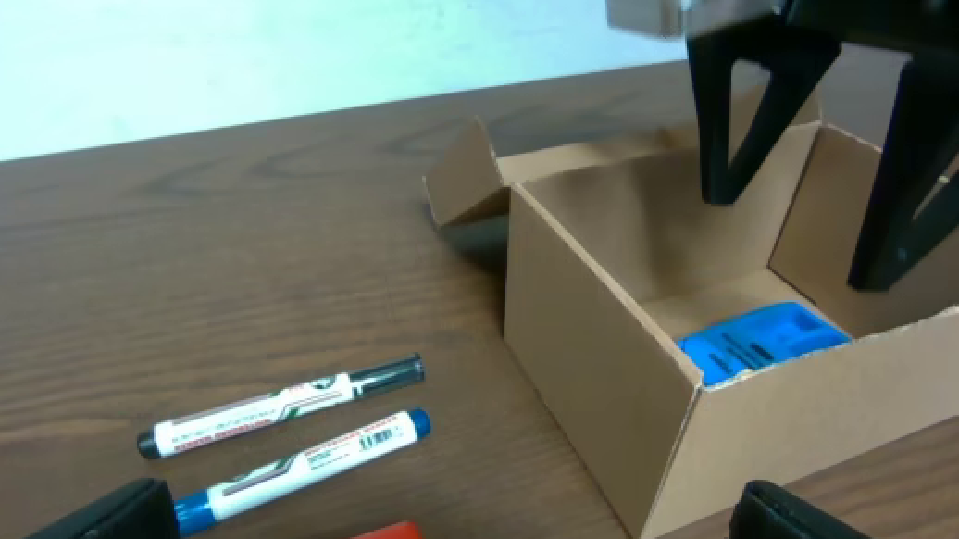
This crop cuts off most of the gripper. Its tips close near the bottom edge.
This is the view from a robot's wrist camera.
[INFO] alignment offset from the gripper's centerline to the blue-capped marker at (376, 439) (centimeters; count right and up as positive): -3.2, -10.6
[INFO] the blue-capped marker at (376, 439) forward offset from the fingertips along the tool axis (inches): 5.9
